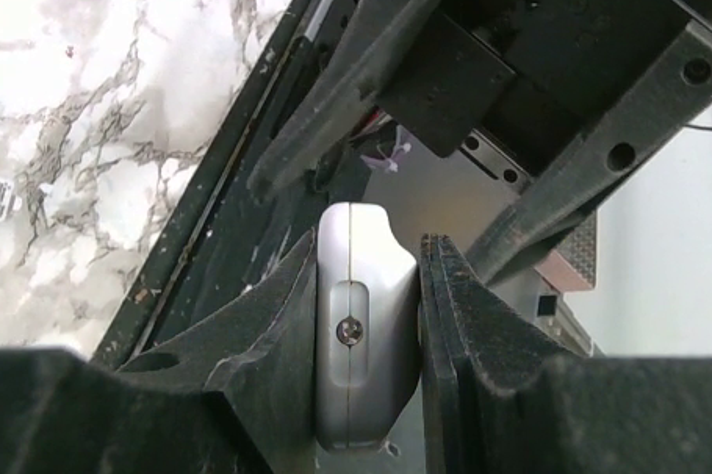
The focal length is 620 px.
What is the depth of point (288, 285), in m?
0.11
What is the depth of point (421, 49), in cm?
22.6
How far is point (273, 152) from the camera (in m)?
0.18
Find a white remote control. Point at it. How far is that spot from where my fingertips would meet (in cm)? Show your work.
Where the fingertips would meet: at (381, 249), depth ≈ 14.9 cm
White remote control: at (366, 274), depth ≈ 11.4 cm
Ahead = object depth - fingertip depth = 11.4 - 14.9 = -3.5 cm
Right of the fingertips ≈ -0.1 cm
Down from the fingertips ≈ 0.0 cm
Total distance = sqrt(ahead^2 + right^2 + down^2) = sqrt((-3.5)^2 + (-0.1)^2 + 0.0^2) = 3.5 cm
